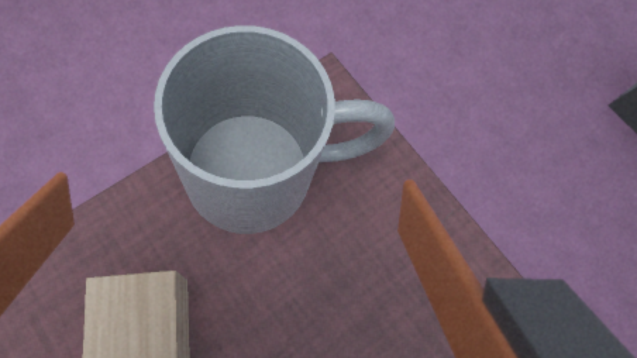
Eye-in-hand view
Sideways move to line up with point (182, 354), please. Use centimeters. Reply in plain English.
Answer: The lateral shift required before the jaws line up with point (182, 354) is 3.3 cm left.
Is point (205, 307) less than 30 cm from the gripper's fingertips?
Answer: yes
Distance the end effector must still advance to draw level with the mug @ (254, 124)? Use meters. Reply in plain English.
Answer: In the gripper's forward direction, the gap from the tips to the mug @ (254, 124) measures 0.154 m.
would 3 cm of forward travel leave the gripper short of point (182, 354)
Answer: yes
